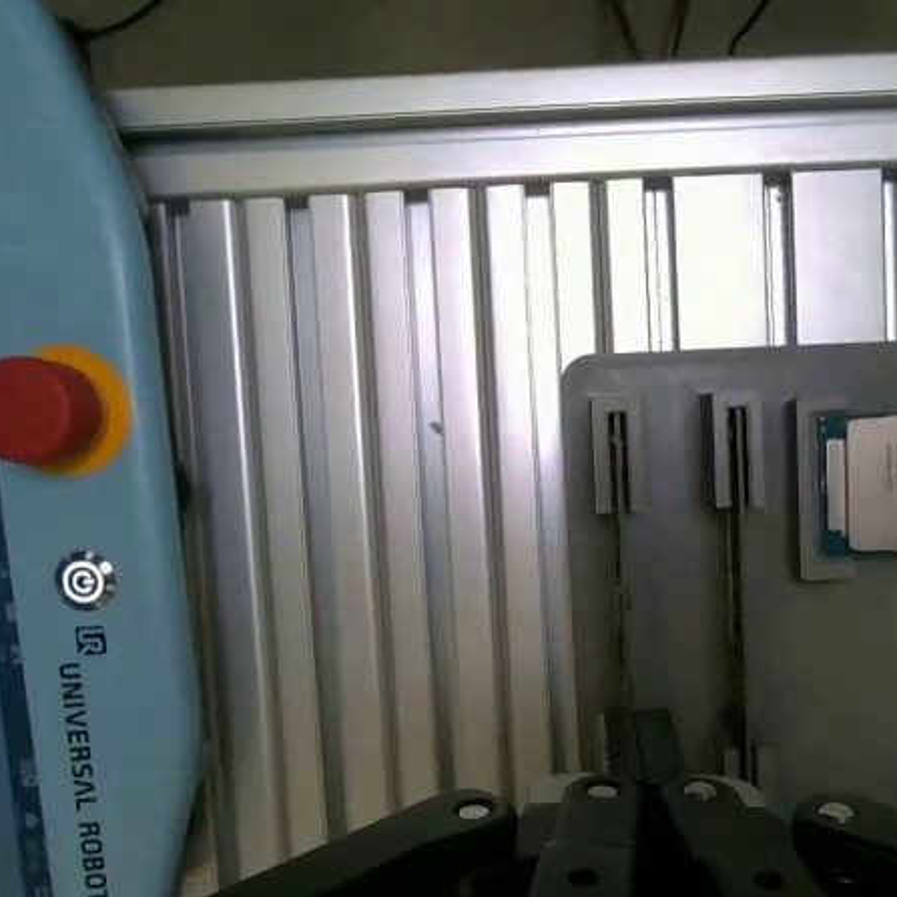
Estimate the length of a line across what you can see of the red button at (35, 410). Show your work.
Actual size ≈ 2.8 cm
Edge pixels: (35, 358), (35, 464)
Size in pixels = 464 - 358 = 106 px
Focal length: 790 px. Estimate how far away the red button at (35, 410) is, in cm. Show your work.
Depth = focal length · actual size / size in pixels = 790 · 2.8 / 106 = 20.9 cm
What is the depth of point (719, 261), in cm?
26.4
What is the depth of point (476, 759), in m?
0.275
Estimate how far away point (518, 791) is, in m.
0.276
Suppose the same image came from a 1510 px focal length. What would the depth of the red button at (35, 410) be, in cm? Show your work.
Depth = focal length · actual size / size in pixels = 1510 · 2.8 / 106 = 39.9 cm
